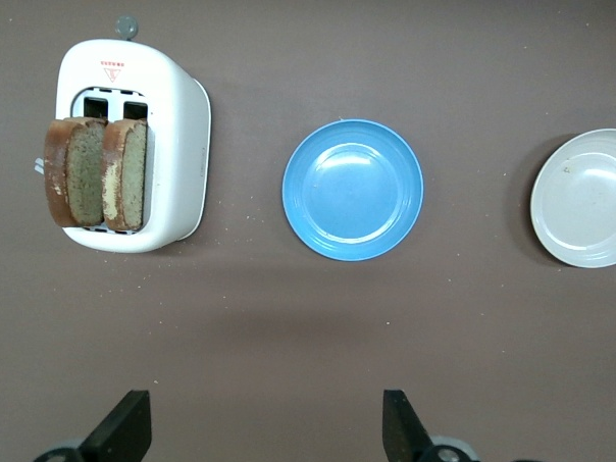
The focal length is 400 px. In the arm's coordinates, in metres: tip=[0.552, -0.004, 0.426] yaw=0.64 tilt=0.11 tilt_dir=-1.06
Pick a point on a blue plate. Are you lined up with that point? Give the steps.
Blue plate: pixel (354, 178)
Where the gripper would land: (290, 234)
Gap right in the picture ≈ 0.094 m
Gap up in the picture ≈ 0.080 m
Picture right, in the arm's axes = (cos(yaw), sin(yaw)) = (cos(0.64), sin(0.64)) = (0.802, 0.597)
Picture up, in the arm's axes = (-sin(yaw), cos(yaw)) = (-0.597, 0.802)
Move = gap right * picture right + gap up * picture up = 0.094 * (0.802, 0.597) + 0.080 * (-0.597, 0.802) = (0.028, 0.120) m
Target = tip + move = (0.552, -0.004) + (0.028, 0.120) = (0.580, 0.116) m
Distance to move = sqrt(0.028^2 + 0.120^2) = 0.123 m
Lined up (within 0.02 m)? 0.123 >= 0.02, so no
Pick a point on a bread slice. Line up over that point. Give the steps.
Bread slice: pixel (72, 140)
Where the gripper would land: (290, 234)
Gap right in the picture ≈ -0.187 m
Gap up in the picture ≈ 0.126 m
Picture right, in the arm's axes = (cos(yaw), sin(yaw)) = (cos(0.64), sin(0.64)) = (0.802, 0.597)
Picture up, in the arm's axes = (-sin(yaw), cos(yaw)) = (-0.597, 0.802)
Move = gap right * picture right + gap up * picture up = -0.187 * (0.802, 0.597) + 0.126 * (-0.597, 0.802) = (-0.225, -0.011) m
Target = tip + move = (0.552, -0.004) + (-0.225, -0.011) = (0.327, -0.015) m
Distance to move = sqrt((-0.225)^2 + (-0.011)^2) = 0.225 m
Lined up to begin with (within 0.02 m)? 0.225 >= 0.02, so no
